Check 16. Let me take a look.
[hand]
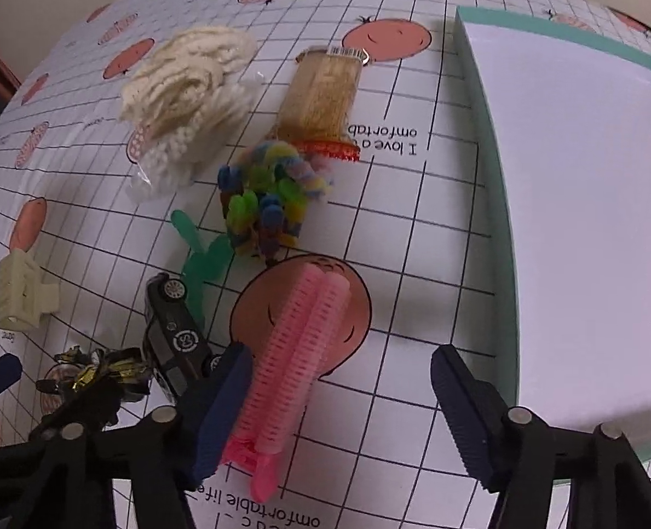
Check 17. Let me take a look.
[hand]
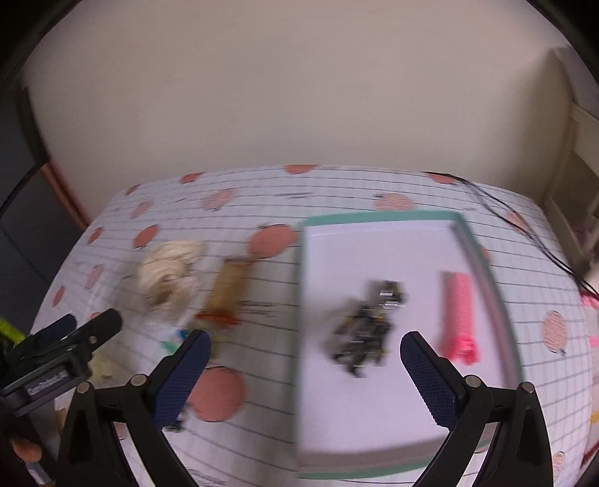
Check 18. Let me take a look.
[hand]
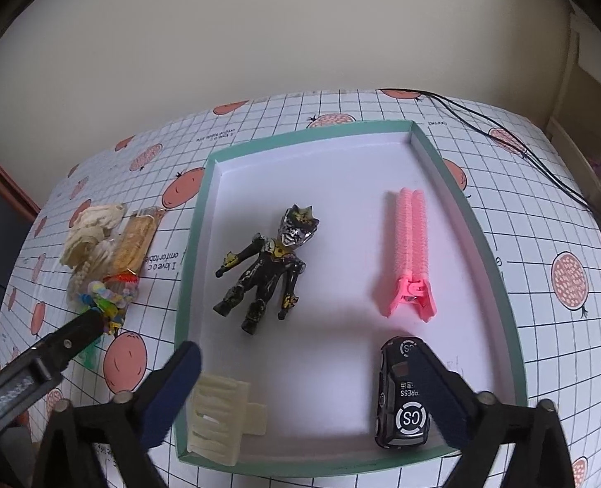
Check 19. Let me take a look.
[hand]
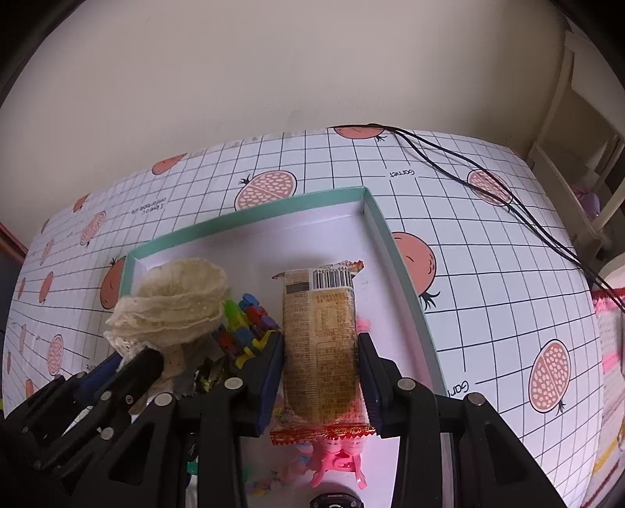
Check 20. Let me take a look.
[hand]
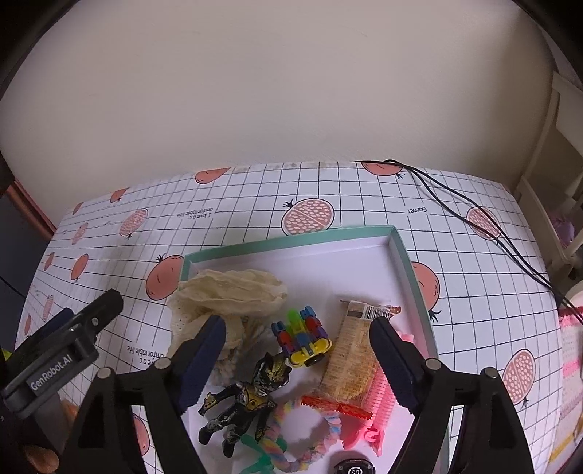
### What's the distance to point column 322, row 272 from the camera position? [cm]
roughly 23.1 centimetres

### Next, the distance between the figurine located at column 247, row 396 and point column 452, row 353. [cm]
roughly 19.2 centimetres

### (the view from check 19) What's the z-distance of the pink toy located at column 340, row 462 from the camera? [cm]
roughly 10.5 centimetres

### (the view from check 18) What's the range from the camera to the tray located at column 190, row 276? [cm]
roughly 19.3 centimetres

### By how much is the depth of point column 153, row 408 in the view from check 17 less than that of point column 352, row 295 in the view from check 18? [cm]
12.8 centimetres

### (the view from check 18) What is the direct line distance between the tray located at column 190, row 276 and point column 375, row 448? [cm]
roughly 18.8 centimetres

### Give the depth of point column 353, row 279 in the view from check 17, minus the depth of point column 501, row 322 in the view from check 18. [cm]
13.8 centimetres

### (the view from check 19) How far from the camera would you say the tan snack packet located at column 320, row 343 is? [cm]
roughly 11.2 centimetres

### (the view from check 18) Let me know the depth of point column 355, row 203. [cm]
roughly 22.6 centimetres

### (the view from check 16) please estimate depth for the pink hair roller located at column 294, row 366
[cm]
roughly 13.0 centimetres

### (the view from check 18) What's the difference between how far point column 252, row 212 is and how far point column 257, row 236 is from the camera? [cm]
roughly 5.6 centimetres

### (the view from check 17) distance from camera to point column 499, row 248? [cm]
roughly 26.3 centimetres

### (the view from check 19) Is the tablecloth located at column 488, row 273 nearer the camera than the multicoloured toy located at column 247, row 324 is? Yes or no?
no

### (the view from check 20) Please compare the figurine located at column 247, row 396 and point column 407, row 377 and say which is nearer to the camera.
point column 407, row 377

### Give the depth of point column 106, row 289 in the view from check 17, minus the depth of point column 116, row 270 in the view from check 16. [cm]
13.5 centimetres

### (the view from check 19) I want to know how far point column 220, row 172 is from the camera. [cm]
roughly 26.4 centimetres

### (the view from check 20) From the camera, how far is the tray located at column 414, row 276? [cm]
roughly 18.3 centimetres

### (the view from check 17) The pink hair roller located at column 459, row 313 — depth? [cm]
roughly 19.8 centimetres

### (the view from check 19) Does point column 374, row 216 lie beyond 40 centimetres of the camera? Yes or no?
no

